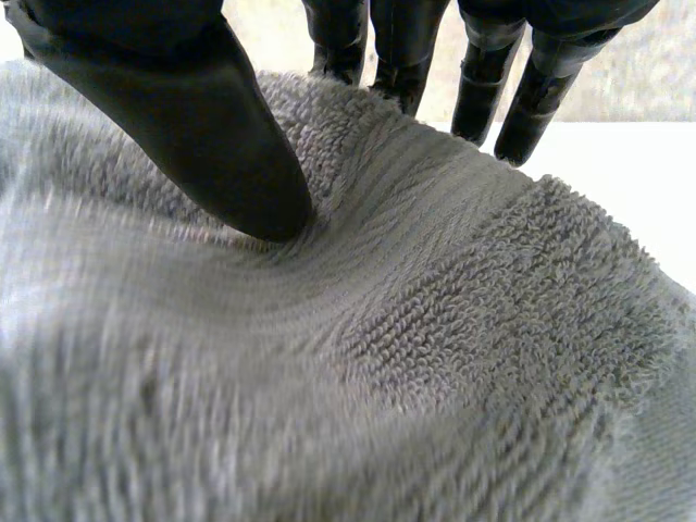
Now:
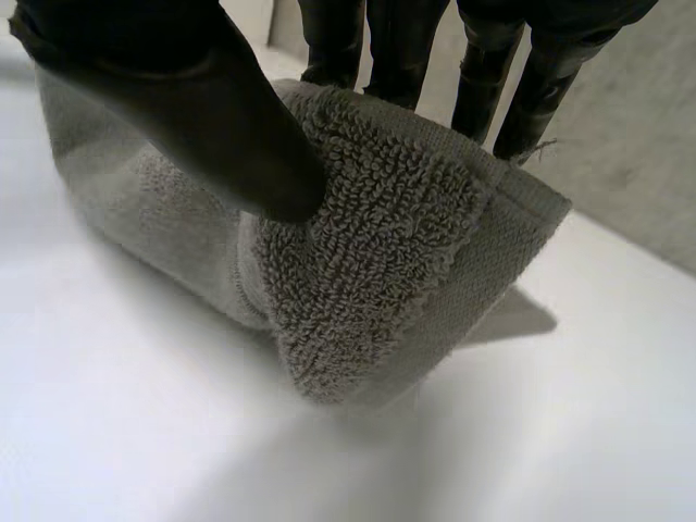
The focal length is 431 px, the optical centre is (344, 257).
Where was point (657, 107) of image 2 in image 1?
out of view
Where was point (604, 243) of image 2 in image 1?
out of view
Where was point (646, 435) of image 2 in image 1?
out of view
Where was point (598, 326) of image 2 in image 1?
out of view
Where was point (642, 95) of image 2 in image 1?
out of view
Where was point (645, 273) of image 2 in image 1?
out of view
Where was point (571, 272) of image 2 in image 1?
out of view
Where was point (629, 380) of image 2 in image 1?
out of view
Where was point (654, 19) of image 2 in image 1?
out of view
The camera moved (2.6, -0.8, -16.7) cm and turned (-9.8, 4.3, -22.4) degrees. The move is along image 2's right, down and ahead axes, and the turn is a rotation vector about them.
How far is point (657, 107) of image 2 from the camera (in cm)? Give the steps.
In image 1: out of view, so can't triangulate
Depth by eye: about 53.9 cm
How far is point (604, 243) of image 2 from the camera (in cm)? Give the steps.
In image 1: out of view, so can't triangulate
Depth by eye: about 55.3 cm
